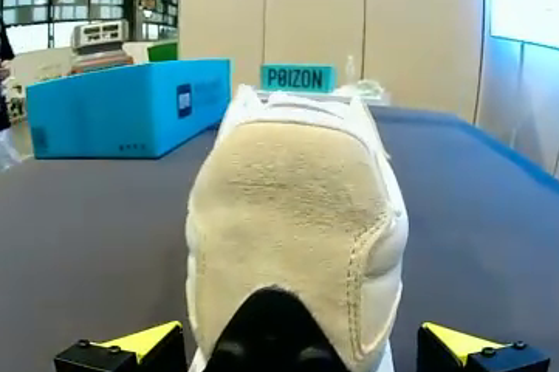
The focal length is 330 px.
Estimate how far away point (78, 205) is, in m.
0.298
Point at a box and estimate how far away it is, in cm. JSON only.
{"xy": [132, 110], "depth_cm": 41.2}
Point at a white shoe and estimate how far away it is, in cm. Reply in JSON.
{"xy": [298, 211], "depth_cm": 8.5}
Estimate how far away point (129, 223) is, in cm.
26.8
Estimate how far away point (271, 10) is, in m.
2.182
